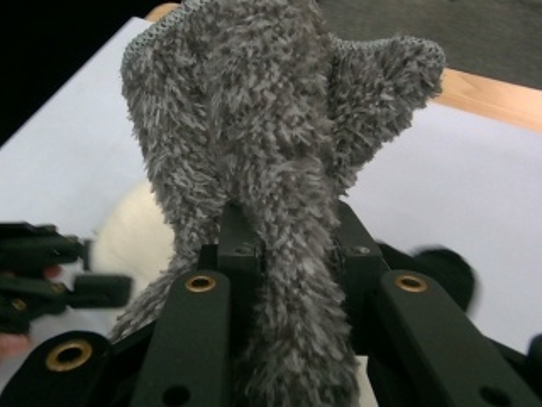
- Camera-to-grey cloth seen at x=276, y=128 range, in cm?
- 8.8 centimetres
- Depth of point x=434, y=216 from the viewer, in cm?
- 30.1 centimetres
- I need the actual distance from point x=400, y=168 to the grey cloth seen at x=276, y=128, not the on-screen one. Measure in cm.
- 26.4 centimetres
